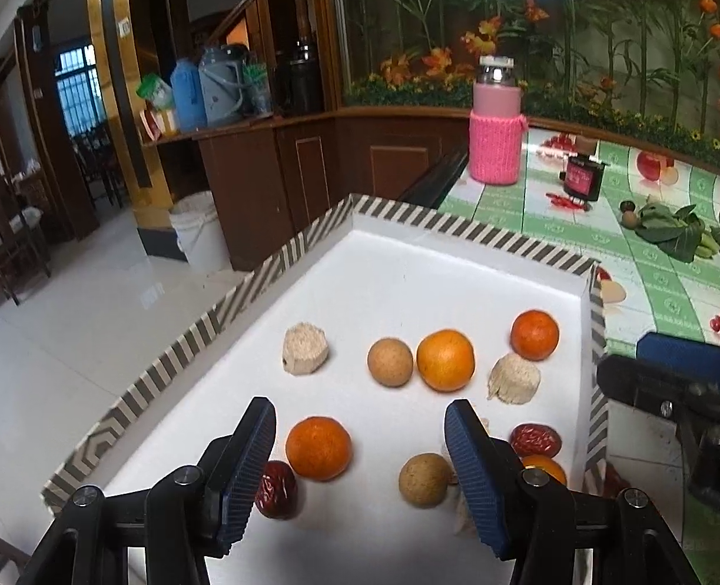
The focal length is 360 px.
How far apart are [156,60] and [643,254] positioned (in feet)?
6.952

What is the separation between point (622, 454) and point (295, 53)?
1629mm

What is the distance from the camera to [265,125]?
49.84 inches

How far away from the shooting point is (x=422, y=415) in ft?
0.616

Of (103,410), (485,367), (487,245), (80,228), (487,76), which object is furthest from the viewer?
(80,228)

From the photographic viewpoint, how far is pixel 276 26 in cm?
117.9

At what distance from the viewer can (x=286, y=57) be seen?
127.2cm

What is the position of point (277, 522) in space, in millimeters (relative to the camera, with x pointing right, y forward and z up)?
(-38, 140, -105)

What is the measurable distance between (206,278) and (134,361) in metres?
0.610

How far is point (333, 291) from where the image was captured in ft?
0.893

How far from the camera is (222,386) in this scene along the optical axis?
0.661 feet

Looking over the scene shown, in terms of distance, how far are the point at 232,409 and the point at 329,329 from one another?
0.084 meters

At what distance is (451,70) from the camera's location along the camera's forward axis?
111.5 centimetres

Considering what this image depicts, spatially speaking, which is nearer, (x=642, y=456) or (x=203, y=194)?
(x=642, y=456)

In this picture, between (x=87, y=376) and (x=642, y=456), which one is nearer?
(x=642, y=456)

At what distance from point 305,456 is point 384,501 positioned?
4.4 cm

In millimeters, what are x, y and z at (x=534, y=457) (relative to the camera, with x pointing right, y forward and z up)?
(85, 147, -78)

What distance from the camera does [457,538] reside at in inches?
5.17

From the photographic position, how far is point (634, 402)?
0.330 ft

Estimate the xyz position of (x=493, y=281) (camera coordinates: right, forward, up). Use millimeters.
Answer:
(108, 283, 11)

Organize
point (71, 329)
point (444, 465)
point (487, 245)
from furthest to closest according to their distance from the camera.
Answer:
point (71, 329)
point (487, 245)
point (444, 465)

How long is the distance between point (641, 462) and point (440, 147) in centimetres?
128.8

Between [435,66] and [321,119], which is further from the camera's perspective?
[321,119]
